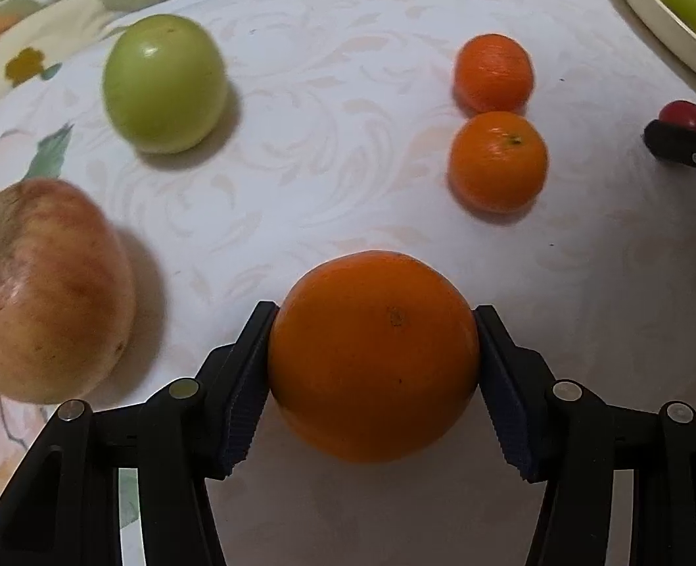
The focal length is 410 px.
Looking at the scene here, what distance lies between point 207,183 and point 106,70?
2.41 inches

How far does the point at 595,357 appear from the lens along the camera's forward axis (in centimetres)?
13.2

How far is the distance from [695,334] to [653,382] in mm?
35

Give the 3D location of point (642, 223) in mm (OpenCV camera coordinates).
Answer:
(132, -21, 145)

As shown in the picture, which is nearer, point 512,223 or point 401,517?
point 401,517

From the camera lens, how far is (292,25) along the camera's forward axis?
6.80 inches

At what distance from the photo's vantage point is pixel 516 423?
3.03 inches

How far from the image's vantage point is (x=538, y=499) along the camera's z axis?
120 mm

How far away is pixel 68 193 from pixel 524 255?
157 mm

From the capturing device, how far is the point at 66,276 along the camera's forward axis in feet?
0.287

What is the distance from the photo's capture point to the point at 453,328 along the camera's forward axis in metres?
0.094

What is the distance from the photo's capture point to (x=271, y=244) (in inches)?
5.67

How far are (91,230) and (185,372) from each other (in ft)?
0.191

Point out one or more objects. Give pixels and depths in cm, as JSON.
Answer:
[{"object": "green apple", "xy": [164, 82], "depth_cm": 11.7}, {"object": "large orange", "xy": [372, 355], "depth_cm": 8.7}, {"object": "tomato", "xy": [683, 114], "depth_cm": 13.6}, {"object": "red apple", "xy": [41, 289], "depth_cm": 8.2}, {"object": "white table", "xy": [313, 23], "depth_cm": 17.3}]

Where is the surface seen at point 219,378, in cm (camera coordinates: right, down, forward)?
(-2.8, 2.2, 8.5)

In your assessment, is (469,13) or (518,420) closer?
(518,420)

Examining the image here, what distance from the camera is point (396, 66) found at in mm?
165

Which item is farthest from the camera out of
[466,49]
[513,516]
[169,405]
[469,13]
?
[469,13]
